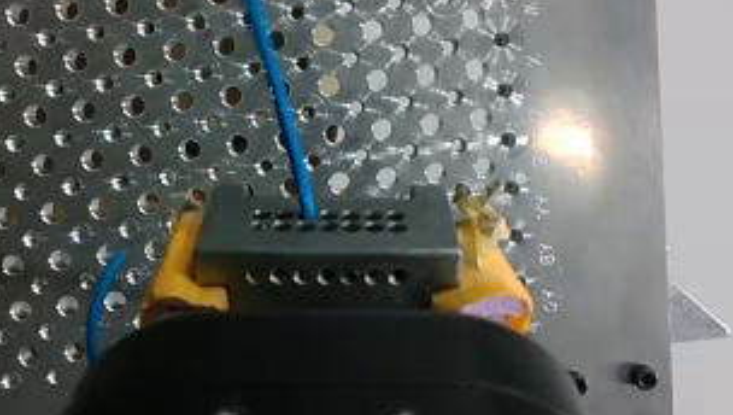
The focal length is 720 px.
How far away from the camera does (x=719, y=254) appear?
1.102 feet

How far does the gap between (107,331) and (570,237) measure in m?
0.20

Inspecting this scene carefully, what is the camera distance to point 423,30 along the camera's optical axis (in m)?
0.30

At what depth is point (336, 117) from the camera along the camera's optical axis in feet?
1.00

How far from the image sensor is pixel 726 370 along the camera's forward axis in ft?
1.14

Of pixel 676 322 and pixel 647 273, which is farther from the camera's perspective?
pixel 676 322

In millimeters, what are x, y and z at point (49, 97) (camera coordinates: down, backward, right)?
(-46, -299, -133)

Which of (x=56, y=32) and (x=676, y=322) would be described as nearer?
(x=56, y=32)

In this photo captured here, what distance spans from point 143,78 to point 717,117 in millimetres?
247

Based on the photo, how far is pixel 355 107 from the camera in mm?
306

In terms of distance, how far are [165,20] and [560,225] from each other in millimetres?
187

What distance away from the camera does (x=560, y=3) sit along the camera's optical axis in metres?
0.30

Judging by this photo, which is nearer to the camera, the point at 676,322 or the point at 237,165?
the point at 237,165

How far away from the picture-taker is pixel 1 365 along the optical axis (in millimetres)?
314

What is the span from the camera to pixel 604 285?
1.051ft

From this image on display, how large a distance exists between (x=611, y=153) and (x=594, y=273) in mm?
52

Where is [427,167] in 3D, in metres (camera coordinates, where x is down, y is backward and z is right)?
(-0.017, -0.311, 0.026)
